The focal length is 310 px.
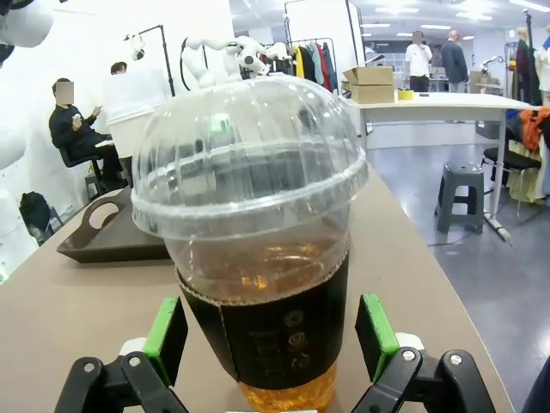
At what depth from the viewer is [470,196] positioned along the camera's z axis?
182.4cm

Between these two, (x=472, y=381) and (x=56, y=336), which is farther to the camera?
(x=56, y=336)

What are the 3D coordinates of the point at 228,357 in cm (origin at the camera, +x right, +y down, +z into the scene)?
(-2.1, 6.2, 12.5)

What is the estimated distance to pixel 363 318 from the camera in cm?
12.4

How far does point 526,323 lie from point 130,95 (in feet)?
9.11

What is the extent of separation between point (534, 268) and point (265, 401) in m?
1.95

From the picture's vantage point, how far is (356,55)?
14.051ft

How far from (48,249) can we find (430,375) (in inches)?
21.74

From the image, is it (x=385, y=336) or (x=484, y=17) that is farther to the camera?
(x=484, y=17)

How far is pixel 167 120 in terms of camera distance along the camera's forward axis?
0.10m

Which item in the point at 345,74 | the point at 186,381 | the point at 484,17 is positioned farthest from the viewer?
the point at 484,17

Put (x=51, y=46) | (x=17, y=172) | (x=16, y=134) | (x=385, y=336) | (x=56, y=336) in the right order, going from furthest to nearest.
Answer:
(x=51, y=46) → (x=17, y=172) → (x=16, y=134) → (x=56, y=336) → (x=385, y=336)

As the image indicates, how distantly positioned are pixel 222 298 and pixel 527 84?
4.23m

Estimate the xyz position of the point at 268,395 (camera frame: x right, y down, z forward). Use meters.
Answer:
(-0.003, 0.088, 0.135)

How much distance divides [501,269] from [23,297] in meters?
1.97

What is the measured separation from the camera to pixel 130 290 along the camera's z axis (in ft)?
1.00

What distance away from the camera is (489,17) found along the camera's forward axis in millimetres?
3915

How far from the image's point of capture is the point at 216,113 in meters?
0.09

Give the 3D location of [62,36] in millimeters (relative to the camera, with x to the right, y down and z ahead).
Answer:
(-2436, -2029, 2526)

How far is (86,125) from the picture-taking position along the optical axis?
2.44m

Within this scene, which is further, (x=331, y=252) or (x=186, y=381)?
(x=186, y=381)

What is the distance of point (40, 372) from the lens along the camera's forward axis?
0.641ft
